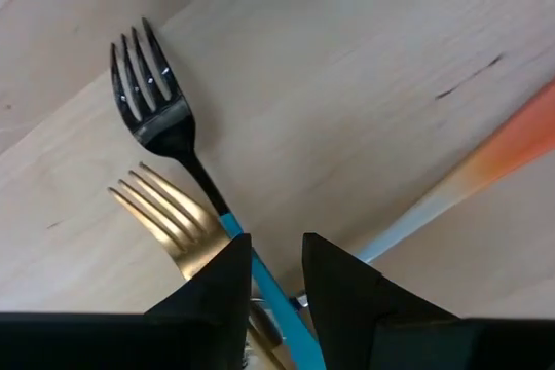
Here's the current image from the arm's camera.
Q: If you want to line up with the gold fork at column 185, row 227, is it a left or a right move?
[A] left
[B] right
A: [A]
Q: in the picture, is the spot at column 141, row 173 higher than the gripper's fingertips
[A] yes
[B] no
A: [A]
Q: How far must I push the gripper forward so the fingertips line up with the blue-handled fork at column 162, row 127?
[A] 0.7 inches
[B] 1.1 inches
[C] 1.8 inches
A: [A]
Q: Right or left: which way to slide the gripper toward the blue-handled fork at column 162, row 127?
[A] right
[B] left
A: [B]
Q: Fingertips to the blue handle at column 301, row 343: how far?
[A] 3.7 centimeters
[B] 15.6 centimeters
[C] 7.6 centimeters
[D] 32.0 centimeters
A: [A]
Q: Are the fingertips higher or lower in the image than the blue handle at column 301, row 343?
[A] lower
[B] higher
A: [B]
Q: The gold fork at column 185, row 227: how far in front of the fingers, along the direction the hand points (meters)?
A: 0.013 meters
